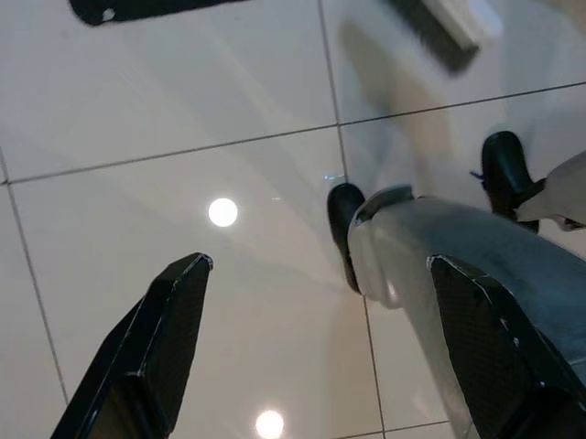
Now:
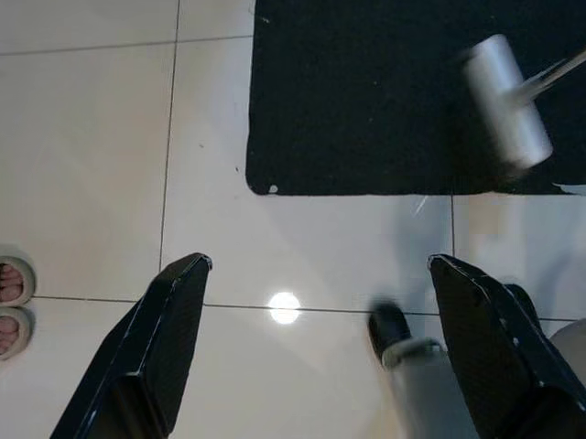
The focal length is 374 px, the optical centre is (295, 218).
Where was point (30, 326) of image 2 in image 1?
out of view
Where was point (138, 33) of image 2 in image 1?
out of view
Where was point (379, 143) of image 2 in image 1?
out of view
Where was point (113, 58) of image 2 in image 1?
out of view
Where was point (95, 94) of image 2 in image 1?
out of view
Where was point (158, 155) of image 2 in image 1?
out of view
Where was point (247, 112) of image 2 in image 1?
out of view
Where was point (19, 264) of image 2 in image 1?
out of view
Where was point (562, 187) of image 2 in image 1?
out of view
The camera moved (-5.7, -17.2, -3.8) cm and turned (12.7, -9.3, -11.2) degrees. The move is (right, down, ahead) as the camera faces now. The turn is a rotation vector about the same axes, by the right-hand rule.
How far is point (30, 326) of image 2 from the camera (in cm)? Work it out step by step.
Same point in image 1: out of view, so can't triangulate
Estimated depth ≈ 74.6 cm
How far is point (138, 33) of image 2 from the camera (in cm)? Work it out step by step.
Same point in image 1: out of view, so can't triangulate
Estimated depth ≈ 85.0 cm
